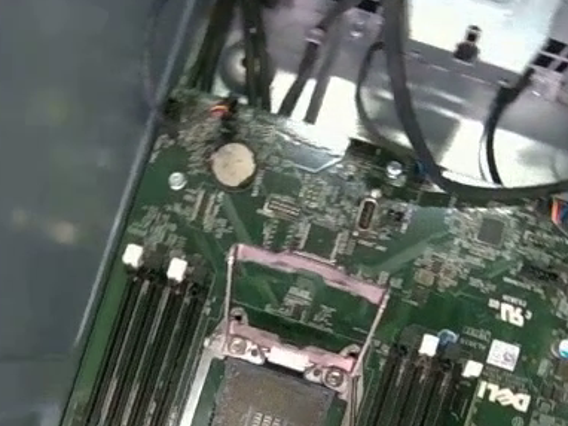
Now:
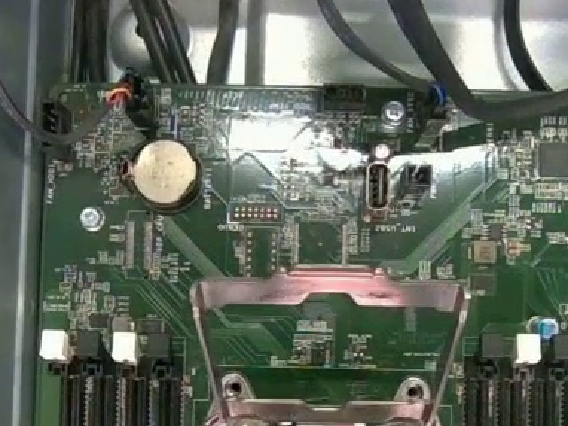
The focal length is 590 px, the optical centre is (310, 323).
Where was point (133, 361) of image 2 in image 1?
[179, 280]
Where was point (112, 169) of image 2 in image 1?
[199, 152]
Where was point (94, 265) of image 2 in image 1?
[169, 211]
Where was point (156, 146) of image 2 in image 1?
[233, 146]
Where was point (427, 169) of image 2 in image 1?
[401, 213]
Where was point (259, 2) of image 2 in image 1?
[329, 66]
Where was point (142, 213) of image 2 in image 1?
[210, 187]
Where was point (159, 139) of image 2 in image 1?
[236, 142]
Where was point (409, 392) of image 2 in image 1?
[349, 354]
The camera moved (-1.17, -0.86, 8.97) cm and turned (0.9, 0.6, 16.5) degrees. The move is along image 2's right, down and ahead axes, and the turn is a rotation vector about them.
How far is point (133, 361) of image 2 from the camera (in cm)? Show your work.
Match in image 1: (179, 280)
Lens distortion: small
Without the rotation = (179, 280) rotated by (-0.9, -0.6, -16.5) degrees = (167, 329)
Parallax in x = 167 - 133 = 34 px
Pixels from centre = 167 - 310 = -143 px
Depth = (focal length * move right - pixels from centre * move ahead) / parallax = (590 * (-1.17) - (-143) * 8.97) / 34 = (-690.3 - (-1282.71)) / 34 = 592.41 / 34 = 17.4 cm
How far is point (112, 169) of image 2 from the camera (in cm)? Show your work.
Match in image 1: (199, 152)
Lens distortion: small
Without the rotation = (199, 152) rotated by (-0.9, -0.6, -16.5) degrees = (150, 201)
Parallax in x = 150 - 112 = 38 px
Pixels from centre = 150 - 310 = -160 px
Depth = (focal length * move right - pixels from centre * move ahead) / parallax = (590 * (-1.17) - (-160) * 8.97) / 38 = (-690.3 - (-1435.2)) / 38 = 744.9 / 38 = 19.6 cm
